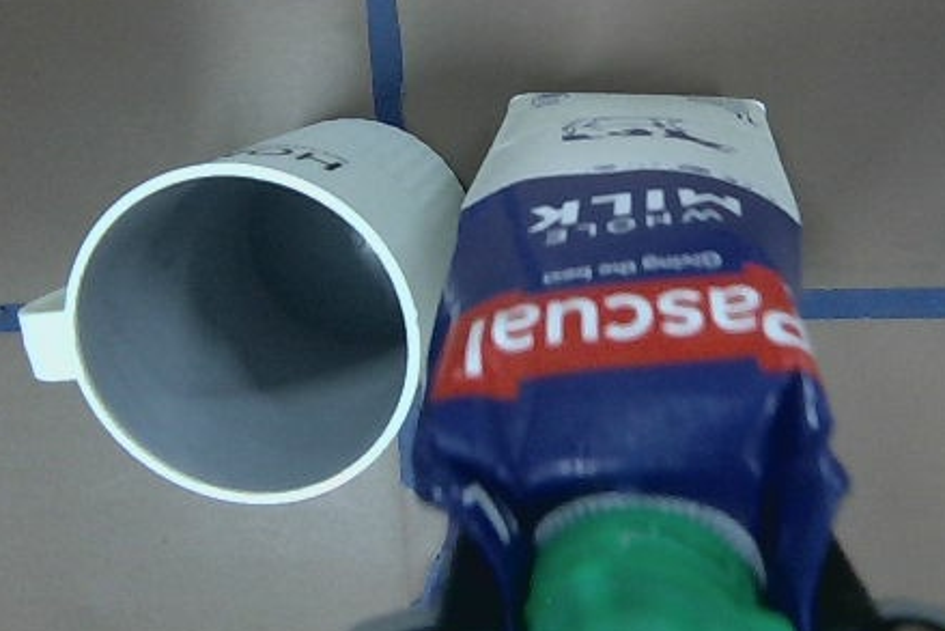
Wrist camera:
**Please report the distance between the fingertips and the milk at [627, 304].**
Approximately 4.5 centimetres

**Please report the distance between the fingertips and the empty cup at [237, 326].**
Approximately 17.8 centimetres

